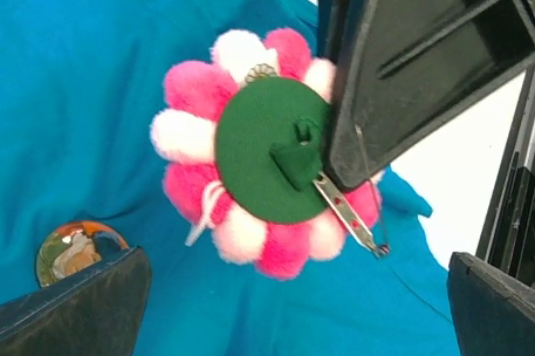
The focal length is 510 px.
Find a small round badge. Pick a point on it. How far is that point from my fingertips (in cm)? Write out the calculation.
Where the fingertips would meet: pixel (296, 260), depth ≈ 14.9 cm
Small round badge: pixel (84, 242), depth ≈ 24.1 cm
Ahead = object depth - fingertip depth = 24.1 - 14.9 = 9.2 cm
Right of the fingertips ≈ -10.4 cm
Down from the fingertips ≈ 0.2 cm
Straight-line distance = √(ahead² + right² + down²) = √(9.2² + (-10.4)² + 0.2²) = 13.9 cm
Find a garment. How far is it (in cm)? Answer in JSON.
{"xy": [8, 29], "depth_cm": 25.0}
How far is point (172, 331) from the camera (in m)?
0.256
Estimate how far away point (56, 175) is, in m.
0.244
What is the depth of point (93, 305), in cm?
11.2
